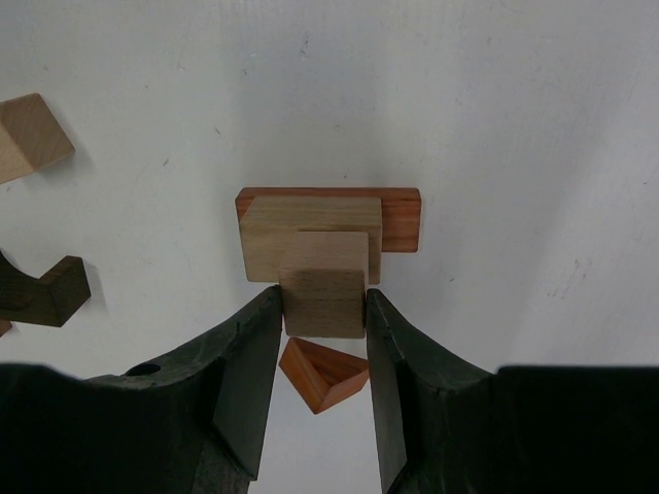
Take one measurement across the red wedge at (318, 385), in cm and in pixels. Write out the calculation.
True span ≈ 3.8 cm
Opposite edges: (311, 409), (330, 349)
Span in the image = √((330 - 311)² + (409 - 349)²) = 63 px
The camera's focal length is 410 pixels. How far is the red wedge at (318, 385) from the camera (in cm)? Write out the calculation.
Distance = focal length · true span / span in the image = 410 · 3.8 / 63 = 24.7 cm
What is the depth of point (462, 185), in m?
0.20
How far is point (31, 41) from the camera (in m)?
0.18
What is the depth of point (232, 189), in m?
0.21
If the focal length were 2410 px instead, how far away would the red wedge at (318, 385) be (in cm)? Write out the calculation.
Distance = focal length · true span / span in the image = 2410 · 3.8 / 63 = 145.4 cm
